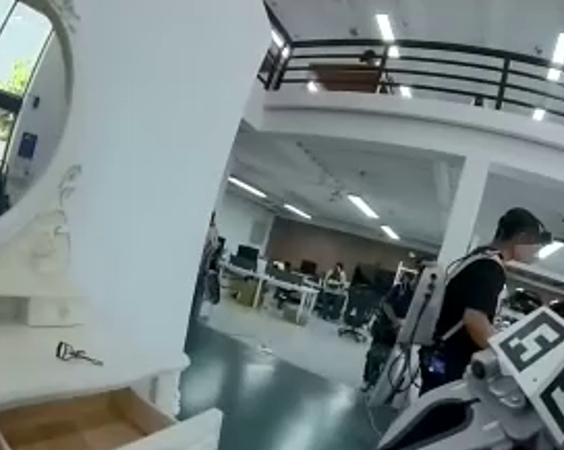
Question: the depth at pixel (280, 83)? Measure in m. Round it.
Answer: 3.9 m.

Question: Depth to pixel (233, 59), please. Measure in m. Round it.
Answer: 1.3 m.

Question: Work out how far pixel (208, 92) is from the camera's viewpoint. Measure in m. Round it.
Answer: 1.3 m.

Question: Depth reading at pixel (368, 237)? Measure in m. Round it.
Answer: 5.4 m.

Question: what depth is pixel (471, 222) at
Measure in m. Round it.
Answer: 2.3 m.

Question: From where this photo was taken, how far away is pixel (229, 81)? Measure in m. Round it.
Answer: 1.4 m.

